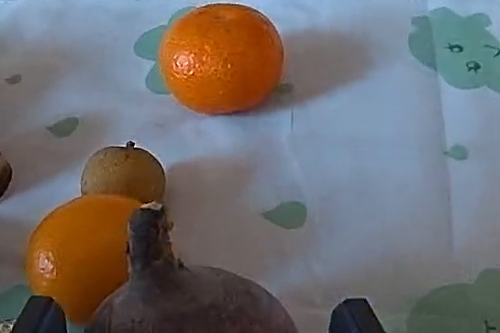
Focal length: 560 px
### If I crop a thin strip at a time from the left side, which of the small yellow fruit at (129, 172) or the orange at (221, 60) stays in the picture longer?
the orange

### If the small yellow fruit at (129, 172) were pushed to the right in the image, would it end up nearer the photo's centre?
yes

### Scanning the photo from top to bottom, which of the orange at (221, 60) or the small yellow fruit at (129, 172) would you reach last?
the small yellow fruit

